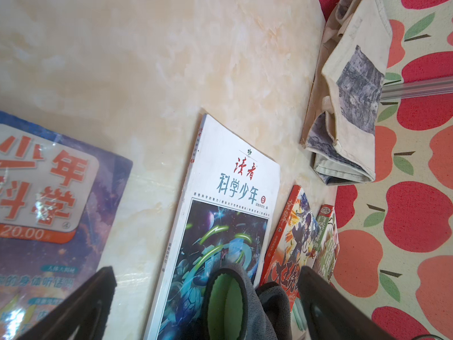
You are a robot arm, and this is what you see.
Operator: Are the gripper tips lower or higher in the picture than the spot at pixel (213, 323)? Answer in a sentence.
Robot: In the picture, the gripper tips appear higher than the spot at pixel (213, 323).
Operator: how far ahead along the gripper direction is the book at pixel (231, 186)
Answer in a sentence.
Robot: Measured along the approach axis, the fingertips are short of the book at pixel (231, 186) by 14.6 cm.
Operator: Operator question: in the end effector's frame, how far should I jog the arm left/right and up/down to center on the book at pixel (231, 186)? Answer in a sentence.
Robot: The sideways and vertical offset from the gripper's axis to the book at pixel (231, 186) is 3.2 cm right and 4.3 cm down.
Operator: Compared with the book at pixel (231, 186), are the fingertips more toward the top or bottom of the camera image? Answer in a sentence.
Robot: The fingertips are nearer the bottom of the camera image than the book at pixel (231, 186).
